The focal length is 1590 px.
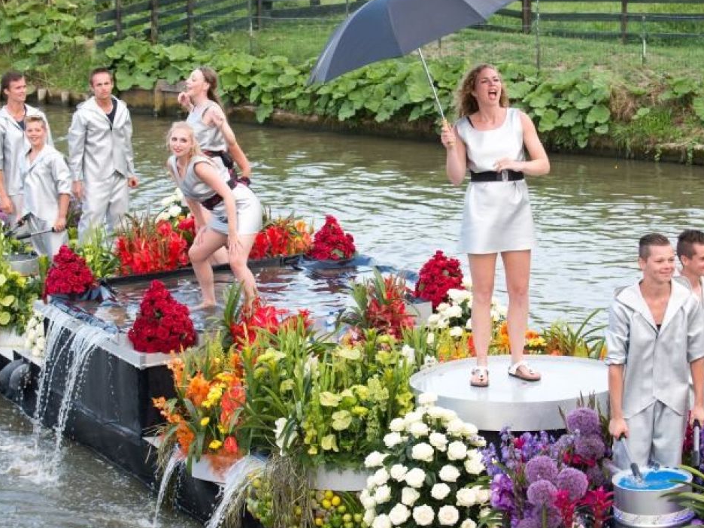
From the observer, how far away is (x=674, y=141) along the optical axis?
2086 cm

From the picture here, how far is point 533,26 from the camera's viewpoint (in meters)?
27.2

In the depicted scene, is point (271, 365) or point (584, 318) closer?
point (271, 365)

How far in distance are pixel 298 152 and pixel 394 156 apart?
1.55m

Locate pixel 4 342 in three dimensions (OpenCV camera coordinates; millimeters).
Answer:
(-2628, 595, 12059)

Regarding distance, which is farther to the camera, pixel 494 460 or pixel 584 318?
pixel 584 318

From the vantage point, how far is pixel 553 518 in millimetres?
6793

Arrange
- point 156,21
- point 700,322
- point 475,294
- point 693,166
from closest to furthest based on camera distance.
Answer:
point 700,322 < point 475,294 < point 693,166 < point 156,21

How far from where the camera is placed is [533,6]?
27.4 m

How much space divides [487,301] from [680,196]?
407 inches

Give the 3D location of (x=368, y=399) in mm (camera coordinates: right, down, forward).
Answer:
(85, 679, 7999)

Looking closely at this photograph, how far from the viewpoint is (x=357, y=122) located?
24455 mm

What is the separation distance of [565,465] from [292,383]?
1738 millimetres

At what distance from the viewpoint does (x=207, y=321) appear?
33.7 ft

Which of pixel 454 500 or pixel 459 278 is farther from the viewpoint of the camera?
pixel 459 278

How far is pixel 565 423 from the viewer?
291 inches

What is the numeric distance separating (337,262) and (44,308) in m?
2.29

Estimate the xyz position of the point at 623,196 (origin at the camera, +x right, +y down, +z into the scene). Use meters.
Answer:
(3.15, -0.78, 18.43)

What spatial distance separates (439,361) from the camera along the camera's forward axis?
8980mm

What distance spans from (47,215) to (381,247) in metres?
4.03

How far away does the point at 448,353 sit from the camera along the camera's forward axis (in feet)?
29.7

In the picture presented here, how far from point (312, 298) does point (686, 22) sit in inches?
686

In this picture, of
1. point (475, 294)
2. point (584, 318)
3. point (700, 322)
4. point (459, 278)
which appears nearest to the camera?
point (700, 322)
